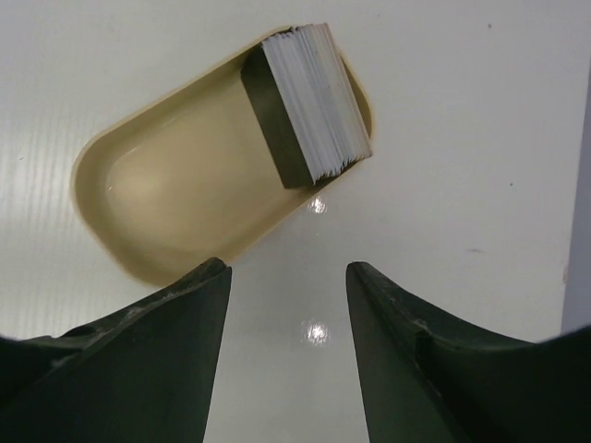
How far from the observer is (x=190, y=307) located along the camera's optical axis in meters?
0.094

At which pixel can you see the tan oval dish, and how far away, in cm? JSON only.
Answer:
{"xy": [175, 194], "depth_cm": 24.8}

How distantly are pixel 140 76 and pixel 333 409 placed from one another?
0.292 meters

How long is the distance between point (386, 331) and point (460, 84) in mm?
307

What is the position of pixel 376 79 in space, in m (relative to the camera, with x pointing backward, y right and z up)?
(-0.295, 0.068, 0.114)

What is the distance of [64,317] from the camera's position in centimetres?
23.0

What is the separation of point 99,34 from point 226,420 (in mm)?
281

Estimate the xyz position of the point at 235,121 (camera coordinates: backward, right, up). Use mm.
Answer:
(-257, -41, 69)

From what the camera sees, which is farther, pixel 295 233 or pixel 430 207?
pixel 430 207

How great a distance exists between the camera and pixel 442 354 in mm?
56

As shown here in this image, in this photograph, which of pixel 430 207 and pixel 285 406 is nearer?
pixel 285 406

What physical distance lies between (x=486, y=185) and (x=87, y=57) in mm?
338

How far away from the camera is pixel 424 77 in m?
0.310

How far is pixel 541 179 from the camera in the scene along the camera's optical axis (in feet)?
1.189

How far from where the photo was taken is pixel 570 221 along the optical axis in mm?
379

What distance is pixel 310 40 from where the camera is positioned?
0.212 m

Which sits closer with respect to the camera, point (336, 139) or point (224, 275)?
point (224, 275)

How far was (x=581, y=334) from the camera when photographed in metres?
0.034
